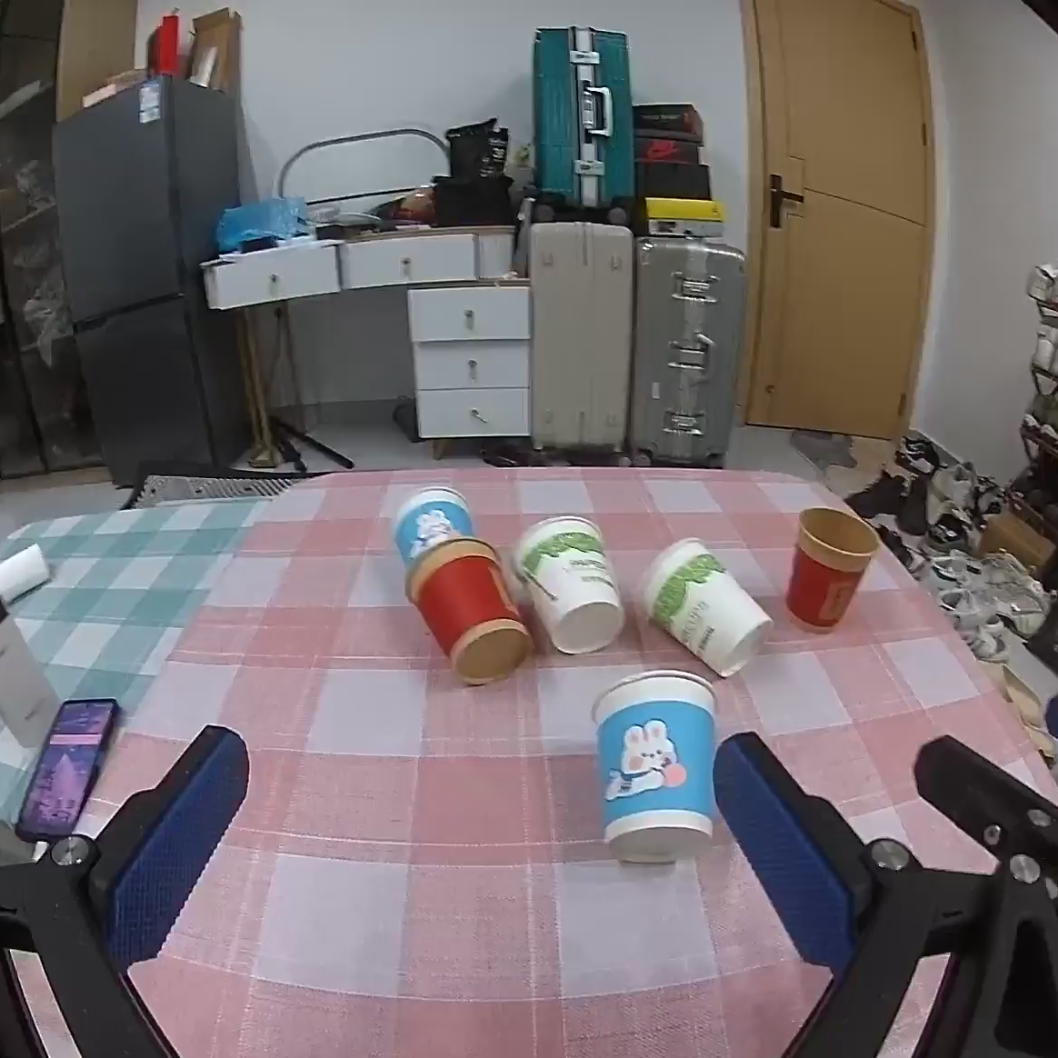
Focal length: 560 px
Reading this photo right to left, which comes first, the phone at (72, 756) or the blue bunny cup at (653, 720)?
The blue bunny cup.
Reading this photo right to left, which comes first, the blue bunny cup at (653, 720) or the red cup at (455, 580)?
The blue bunny cup.
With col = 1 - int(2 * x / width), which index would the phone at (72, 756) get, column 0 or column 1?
Column 1.
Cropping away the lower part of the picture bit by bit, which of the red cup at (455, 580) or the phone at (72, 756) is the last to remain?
The red cup.
